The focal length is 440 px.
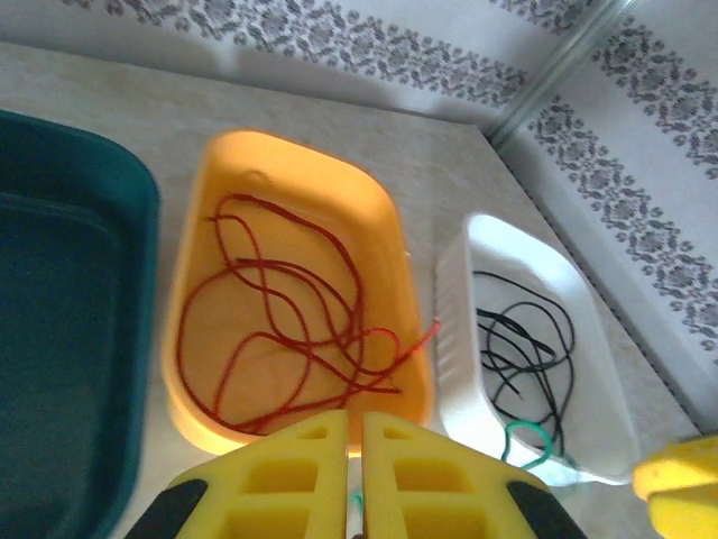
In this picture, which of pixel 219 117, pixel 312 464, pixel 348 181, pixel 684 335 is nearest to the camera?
pixel 312 464

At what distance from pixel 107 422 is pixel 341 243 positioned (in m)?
0.230

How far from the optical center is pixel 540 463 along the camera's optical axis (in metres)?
0.298

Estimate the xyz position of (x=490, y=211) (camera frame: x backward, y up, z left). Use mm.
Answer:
(-592, 83, -187)

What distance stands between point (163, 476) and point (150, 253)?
0.405 feet

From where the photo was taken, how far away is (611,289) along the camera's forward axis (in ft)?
2.164

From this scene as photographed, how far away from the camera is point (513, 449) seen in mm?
298

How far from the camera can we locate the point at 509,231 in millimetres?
455

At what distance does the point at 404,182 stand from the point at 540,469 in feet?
1.112

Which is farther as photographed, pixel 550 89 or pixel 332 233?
pixel 550 89

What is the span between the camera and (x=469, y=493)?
6.2 cm

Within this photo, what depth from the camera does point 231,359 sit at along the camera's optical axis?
11.57 inches

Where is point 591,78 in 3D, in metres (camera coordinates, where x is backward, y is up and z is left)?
(-0.661, 0.295, -0.364)

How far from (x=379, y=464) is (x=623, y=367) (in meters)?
0.563

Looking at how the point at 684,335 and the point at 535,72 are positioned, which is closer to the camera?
the point at 684,335

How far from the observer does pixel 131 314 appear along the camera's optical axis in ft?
0.857

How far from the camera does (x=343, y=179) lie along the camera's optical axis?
388 millimetres

